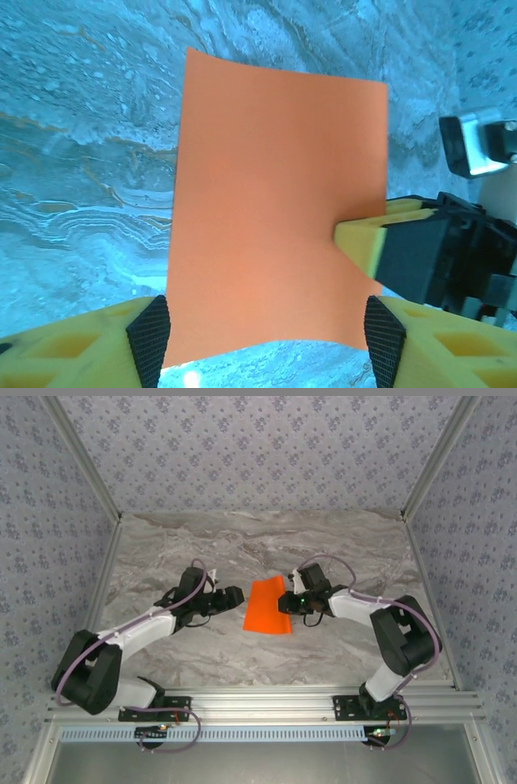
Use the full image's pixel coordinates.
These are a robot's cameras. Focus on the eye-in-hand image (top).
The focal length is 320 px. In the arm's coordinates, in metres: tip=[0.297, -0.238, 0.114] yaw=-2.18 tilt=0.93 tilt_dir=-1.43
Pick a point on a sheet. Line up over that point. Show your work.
Sheet: at (271, 203)
Where the gripper would land: (132, 280)
Error right in the picture: about 0.089 m
Error up in the picture: about 0.045 m
Picture right, in the arm's axes = (cos(yaw), sin(yaw)) = (cos(-2.18), sin(-2.18)) = (-0.572, -0.820)
Picture up, in the arm's axes = (-sin(yaw), cos(yaw)) = (0.820, -0.572)
Move = error right * picture right + error up * picture up = 0.089 * (-0.572, -0.820) + 0.045 * (0.820, -0.572) = (-0.014, -0.099) m
Target = tip + move = (0.297, -0.238) + (-0.014, -0.099) = (0.283, -0.337) m
Distance to move = sqrt((-0.014)^2 + (-0.099)^2) = 0.100 m
Lined up before the move (within 0.02 m)? 0.100 >= 0.02, so no
